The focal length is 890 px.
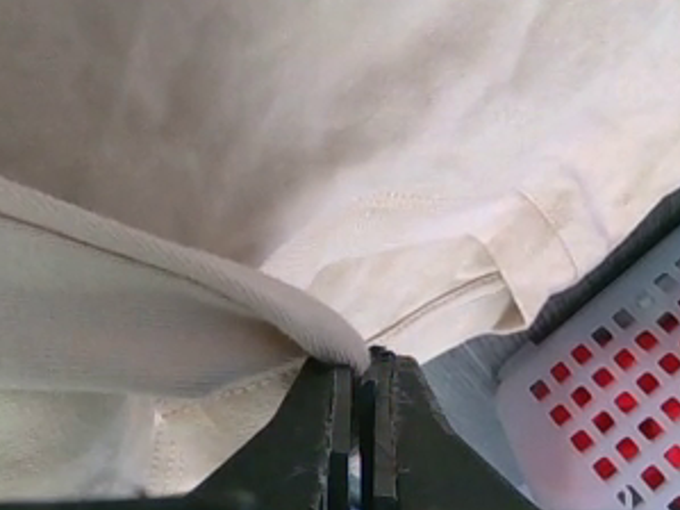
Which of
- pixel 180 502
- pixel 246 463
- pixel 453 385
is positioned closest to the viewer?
pixel 180 502

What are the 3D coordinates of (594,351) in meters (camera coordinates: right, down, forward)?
(0.096, 0.036, 0.332)

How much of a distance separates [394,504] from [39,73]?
107mm

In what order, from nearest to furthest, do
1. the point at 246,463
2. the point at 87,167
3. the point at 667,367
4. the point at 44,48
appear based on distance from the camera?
the point at 246,463 < the point at 44,48 < the point at 87,167 < the point at 667,367

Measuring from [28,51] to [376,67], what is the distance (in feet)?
0.251

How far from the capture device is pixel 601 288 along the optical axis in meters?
0.354

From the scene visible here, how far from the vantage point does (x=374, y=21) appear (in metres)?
0.187

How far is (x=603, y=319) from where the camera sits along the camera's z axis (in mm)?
337

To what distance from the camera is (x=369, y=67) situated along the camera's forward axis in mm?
196

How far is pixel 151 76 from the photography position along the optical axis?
0.546 feet

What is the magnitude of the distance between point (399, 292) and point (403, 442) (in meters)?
0.176

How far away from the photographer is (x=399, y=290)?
10.64 inches

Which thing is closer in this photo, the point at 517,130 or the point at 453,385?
the point at 517,130

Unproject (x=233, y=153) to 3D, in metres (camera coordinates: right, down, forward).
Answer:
(-0.023, -0.022, 0.192)

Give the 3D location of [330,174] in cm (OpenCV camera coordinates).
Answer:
(-0.2, -1.9, 21.4)

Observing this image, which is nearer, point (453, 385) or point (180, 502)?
point (180, 502)

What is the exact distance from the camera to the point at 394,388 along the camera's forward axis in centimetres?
11.6

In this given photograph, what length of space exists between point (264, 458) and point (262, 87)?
0.349 ft

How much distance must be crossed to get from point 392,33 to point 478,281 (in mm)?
121

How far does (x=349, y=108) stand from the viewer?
0.201 meters

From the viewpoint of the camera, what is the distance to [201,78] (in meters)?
0.173

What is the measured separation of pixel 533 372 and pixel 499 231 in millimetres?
91

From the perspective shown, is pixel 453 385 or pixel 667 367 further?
pixel 453 385
